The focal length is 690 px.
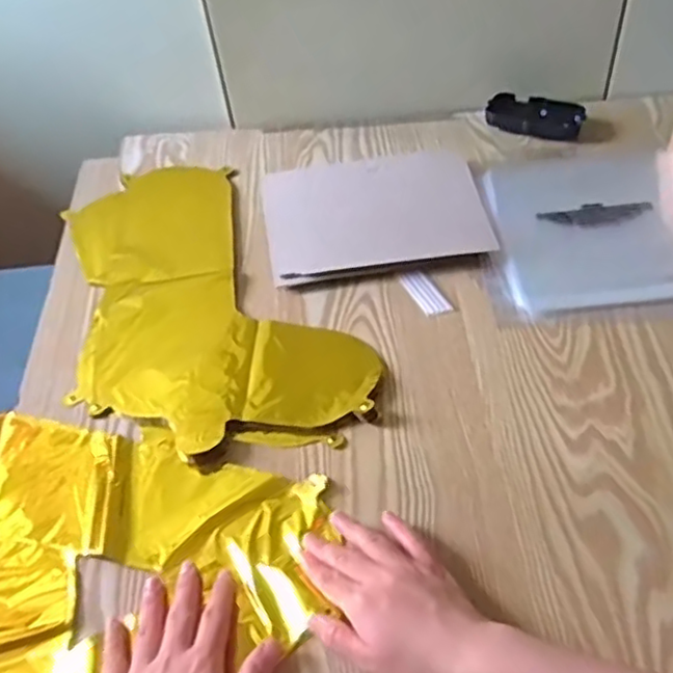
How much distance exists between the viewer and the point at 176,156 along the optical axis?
88.0cm

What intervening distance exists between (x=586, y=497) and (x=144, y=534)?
33.4 centimetres

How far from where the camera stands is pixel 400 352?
2.042ft

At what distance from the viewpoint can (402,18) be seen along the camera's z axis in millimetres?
844

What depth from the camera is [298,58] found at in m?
0.85

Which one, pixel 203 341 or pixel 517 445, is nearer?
pixel 517 445

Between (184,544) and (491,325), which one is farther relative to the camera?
(491,325)

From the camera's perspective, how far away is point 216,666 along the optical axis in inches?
16.33

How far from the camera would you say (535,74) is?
880mm

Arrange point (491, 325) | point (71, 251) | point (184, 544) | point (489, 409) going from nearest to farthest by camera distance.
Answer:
point (184, 544) → point (489, 409) → point (491, 325) → point (71, 251)

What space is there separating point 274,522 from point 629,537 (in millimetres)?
260

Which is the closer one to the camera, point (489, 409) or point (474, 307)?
point (489, 409)

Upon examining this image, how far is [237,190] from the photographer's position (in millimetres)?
814

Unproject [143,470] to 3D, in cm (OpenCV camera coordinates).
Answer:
(-15.4, 11.0, 55.2)

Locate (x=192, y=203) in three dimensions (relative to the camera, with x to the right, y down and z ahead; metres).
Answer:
(-0.157, -0.142, 0.793)

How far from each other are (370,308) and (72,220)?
367 mm

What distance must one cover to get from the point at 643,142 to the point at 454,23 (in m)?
0.26

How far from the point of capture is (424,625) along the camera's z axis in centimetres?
39.7

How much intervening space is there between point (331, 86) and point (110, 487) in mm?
555

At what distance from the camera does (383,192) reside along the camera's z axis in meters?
0.80

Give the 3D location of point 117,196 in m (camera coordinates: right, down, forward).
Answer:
(-0.245, -0.152, 0.817)

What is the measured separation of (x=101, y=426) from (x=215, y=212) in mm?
291

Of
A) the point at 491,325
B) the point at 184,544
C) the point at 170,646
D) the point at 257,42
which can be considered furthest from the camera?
the point at 257,42
